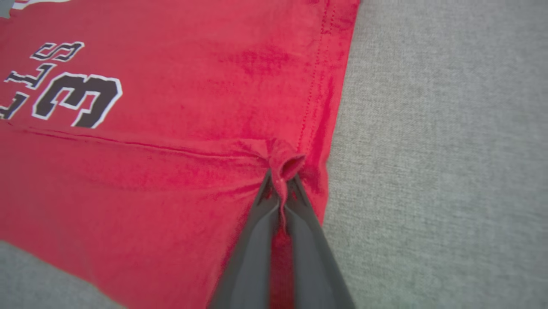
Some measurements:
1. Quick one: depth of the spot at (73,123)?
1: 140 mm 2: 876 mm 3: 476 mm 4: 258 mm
1: 140 mm
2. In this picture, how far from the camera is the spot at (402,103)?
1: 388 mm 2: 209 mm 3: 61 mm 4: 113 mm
4: 113 mm
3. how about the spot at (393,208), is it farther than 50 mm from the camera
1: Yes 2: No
1: Yes
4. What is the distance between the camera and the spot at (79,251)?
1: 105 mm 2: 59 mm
1: 105 mm
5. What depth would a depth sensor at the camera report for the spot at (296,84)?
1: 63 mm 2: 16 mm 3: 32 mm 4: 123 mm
4: 123 mm
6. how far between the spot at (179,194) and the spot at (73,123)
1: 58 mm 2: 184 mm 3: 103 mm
3: 103 mm
